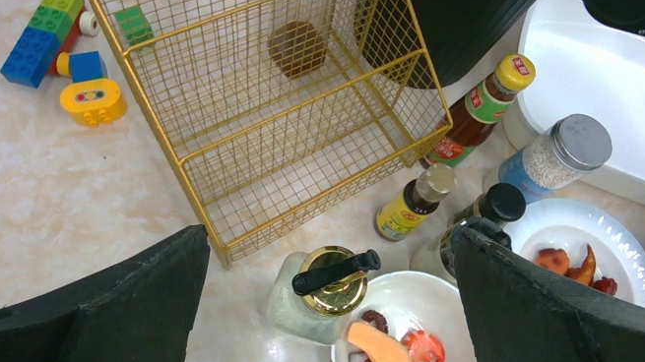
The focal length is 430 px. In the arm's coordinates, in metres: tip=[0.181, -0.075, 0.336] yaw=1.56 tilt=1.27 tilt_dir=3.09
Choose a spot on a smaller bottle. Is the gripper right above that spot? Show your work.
Smaller bottle: at (498, 206)
Going straight down, the gripper lands at: (311, 267)
Error right in the image ≈ 0.204 m
Error up in the image ≈ 0.103 m
Image right, in the arm's axes = (cos(yaw), sin(yaw)) = (cos(1.56), sin(1.56)) = (0.011, 1.000)
Image up, in the arm's axes = (-sin(yaw), cos(yaw)) = (-1.000, 0.011)
Move = error right × image right + error up × image up = 0.204 × (0.011, 1.000) + 0.103 × (-1.000, 0.011) = (-0.101, 0.205) m
New position = tip + move = (0.181, -0.075) + (-0.101, 0.205) = (0.080, 0.130) m
Distance to move = √((-0.101)² + 0.205²) = 0.229 m
Lined up (within 0.02 m)? 0.229 ≥ 0.02, so no
